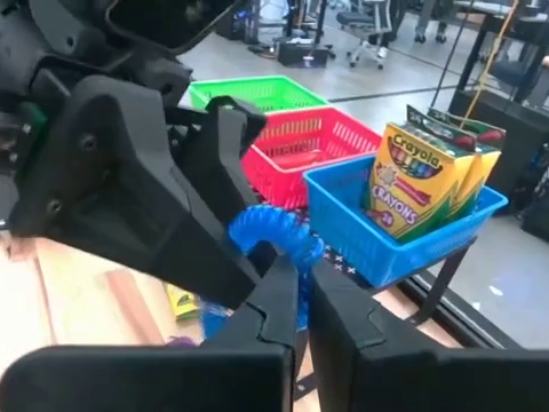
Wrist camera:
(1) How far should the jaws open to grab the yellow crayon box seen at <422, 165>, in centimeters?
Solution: 7.5
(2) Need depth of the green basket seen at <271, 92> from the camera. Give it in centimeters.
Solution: 53.6
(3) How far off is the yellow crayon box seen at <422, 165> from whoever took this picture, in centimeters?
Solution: 30.6
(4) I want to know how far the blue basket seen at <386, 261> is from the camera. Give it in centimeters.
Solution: 26.7
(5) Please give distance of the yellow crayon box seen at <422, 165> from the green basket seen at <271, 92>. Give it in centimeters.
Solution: 29.3
